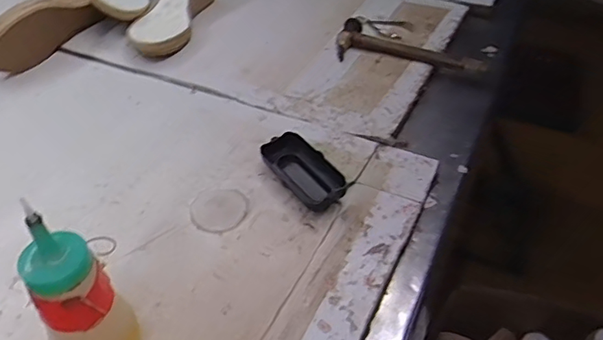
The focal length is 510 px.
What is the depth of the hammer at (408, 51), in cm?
78.2
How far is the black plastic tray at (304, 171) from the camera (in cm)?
56.7
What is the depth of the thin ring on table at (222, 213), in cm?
54.3
